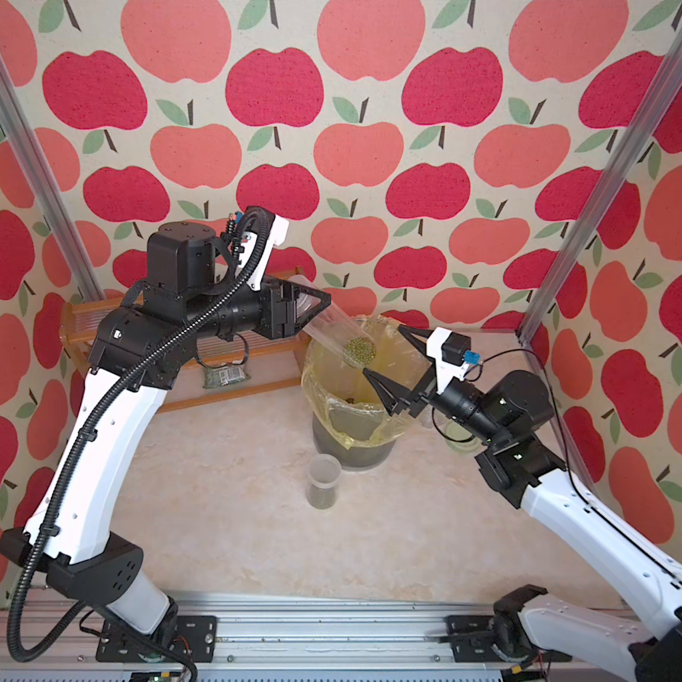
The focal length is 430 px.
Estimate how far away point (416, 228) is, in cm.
104.1
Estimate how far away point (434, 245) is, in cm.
107.1
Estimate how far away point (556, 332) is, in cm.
113.6
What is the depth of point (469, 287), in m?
1.169
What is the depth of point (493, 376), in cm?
113.6
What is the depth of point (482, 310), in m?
1.223
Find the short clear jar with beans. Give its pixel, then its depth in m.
(324, 482), 0.822 m
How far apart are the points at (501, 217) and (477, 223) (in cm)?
5.3
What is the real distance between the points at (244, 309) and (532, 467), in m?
0.412
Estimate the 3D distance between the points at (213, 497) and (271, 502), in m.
0.126
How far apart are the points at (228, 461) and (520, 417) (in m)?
0.634
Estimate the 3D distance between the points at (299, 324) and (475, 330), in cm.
92.5
